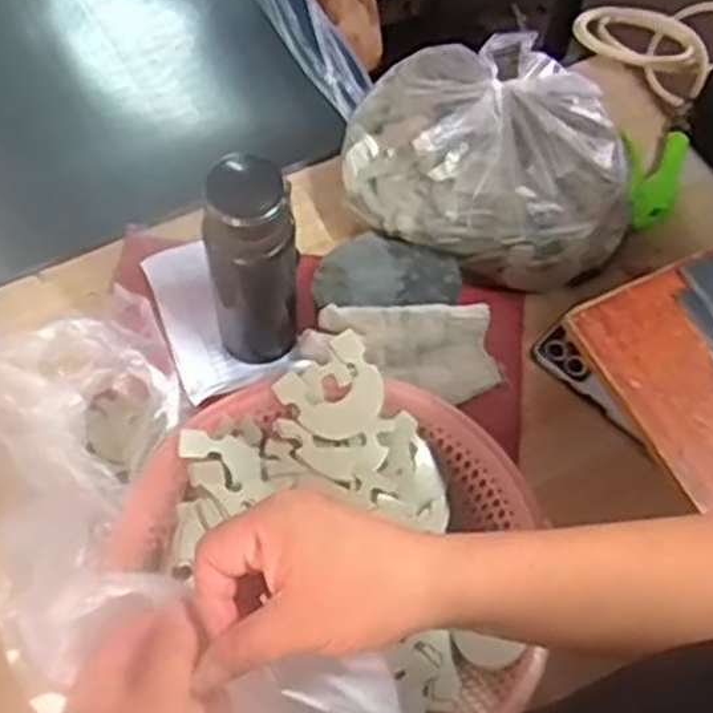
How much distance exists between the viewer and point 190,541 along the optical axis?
2.212 ft

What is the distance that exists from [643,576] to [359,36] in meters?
1.77

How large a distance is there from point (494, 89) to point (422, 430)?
1.108ft

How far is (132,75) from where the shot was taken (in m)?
1.33

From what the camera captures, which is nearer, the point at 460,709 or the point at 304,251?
the point at 460,709

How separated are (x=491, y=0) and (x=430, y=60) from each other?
1.45 m

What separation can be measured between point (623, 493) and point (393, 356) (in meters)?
0.25

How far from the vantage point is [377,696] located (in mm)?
431

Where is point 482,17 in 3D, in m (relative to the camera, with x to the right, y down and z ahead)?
(0.299, -0.801, 2.248)

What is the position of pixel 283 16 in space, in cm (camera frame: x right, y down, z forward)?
(-11.0, -50.6, 141.1)

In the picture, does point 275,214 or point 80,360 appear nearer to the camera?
point 275,214

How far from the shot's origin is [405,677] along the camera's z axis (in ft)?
2.28

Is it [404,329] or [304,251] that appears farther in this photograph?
[304,251]

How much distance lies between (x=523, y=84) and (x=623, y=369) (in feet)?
1.25

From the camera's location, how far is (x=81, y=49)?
1350 mm

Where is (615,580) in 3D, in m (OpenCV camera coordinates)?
(0.107, 0.093, 0.378)

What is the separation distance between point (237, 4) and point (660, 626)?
48.38 inches

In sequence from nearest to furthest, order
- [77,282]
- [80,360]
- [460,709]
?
[460,709] → [80,360] → [77,282]

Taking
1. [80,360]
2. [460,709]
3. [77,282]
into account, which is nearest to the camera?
[460,709]

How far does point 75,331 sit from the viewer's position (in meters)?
0.75

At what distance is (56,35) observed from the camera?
4.465 feet

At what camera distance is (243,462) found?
72.6cm

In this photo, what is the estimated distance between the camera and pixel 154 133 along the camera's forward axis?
4.189ft
